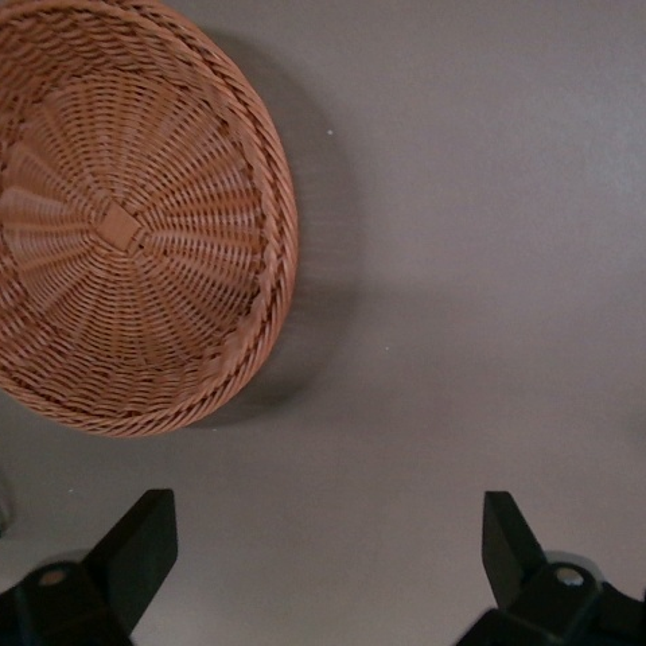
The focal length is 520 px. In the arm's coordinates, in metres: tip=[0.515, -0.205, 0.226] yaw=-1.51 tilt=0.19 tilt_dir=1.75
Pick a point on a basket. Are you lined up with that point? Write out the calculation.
Basket: pixel (119, 214)
Spot straight below the gripper: (410, 343)
Error right in the image ≈ -0.217 m
Error up in the image ≈ 0.095 m
Image right, in the arm's axes = (cos(yaw), sin(yaw)) = (cos(-1.51), sin(-1.51)) = (0.061, -0.998)
Image up, in the arm's axes = (-sin(yaw), cos(yaw)) = (0.998, 0.061)
Move = error right * image right + error up * image up = -0.217 * (0.061, -0.998) + 0.095 * (0.998, 0.061) = (0.082, 0.222) m
Target = tip + move = (0.515, -0.205) + (0.082, 0.222) = (0.597, 0.017) m
Distance to move = sqrt(0.082^2 + 0.222^2) = 0.237 m
Lined up (within 0.02 m)? 0.237 >= 0.02, so no
